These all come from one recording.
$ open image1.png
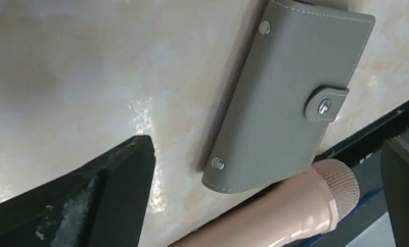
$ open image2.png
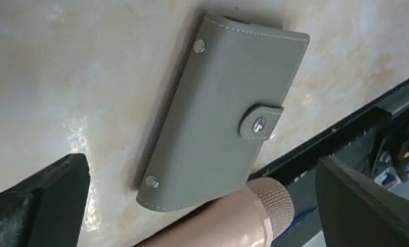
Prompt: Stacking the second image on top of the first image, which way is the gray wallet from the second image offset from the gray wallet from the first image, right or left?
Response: Left.

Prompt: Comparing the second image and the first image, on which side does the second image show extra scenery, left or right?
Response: Right.

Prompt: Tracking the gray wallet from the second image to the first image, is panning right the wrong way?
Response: No.

